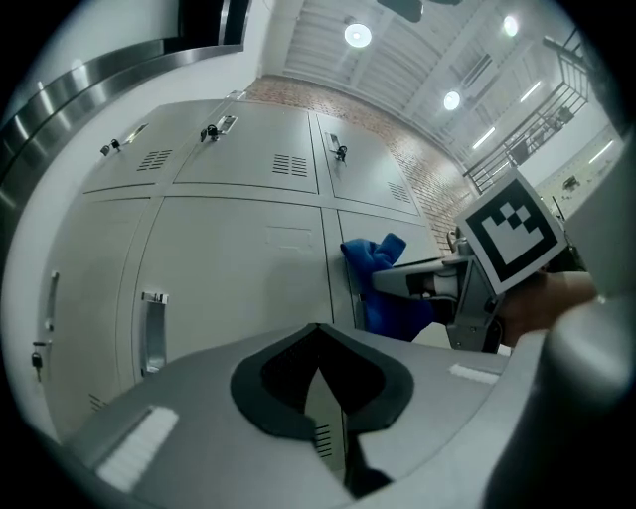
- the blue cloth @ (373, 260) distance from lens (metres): 0.188
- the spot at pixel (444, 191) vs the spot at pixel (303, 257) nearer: spot at pixel (303, 257)
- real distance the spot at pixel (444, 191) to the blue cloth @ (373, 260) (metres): 2.741
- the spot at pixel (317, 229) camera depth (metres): 0.231
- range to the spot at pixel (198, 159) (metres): 0.211
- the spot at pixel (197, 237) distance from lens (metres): 0.167
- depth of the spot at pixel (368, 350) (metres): 0.068
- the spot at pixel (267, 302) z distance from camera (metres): 0.168
